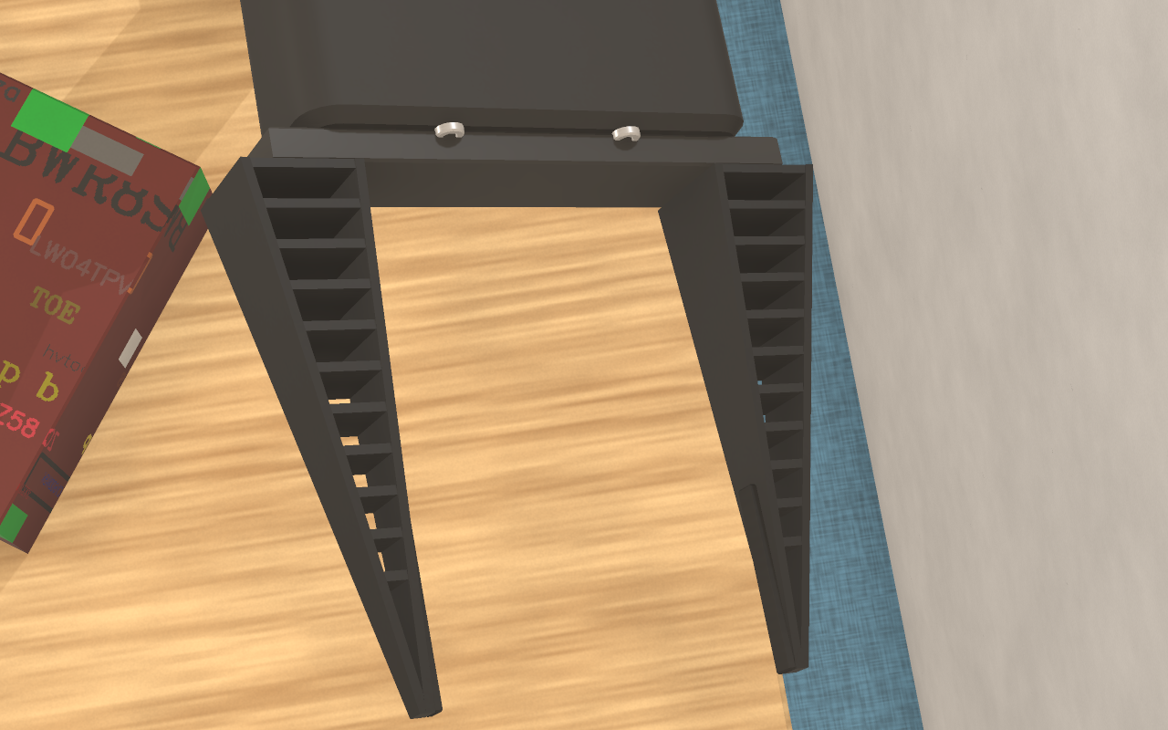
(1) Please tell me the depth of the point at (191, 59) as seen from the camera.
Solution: 73.3 cm
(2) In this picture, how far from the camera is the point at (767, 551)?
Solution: 37.1 cm
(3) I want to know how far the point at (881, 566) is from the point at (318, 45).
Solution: 103.1 cm
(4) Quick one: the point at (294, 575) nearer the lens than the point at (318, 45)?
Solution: no
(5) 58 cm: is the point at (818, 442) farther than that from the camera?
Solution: yes
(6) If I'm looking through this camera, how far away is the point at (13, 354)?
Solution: 66.2 cm
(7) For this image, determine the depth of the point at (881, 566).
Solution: 134.2 cm
